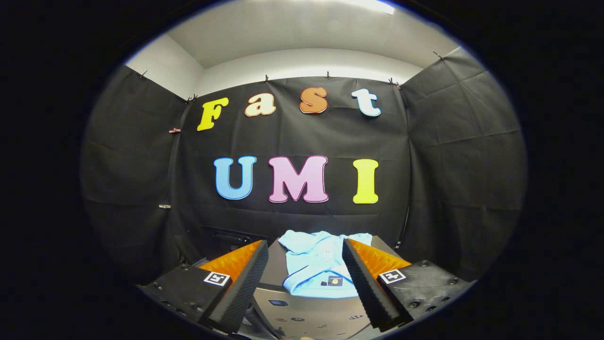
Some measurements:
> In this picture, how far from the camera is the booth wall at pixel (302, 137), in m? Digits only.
0.932
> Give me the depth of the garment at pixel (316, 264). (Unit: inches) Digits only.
12.5
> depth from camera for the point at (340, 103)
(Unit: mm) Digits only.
942
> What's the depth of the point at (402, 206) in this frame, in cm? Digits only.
82.9
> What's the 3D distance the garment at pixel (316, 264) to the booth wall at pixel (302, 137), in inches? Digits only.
31.8
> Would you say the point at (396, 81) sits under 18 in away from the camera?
no
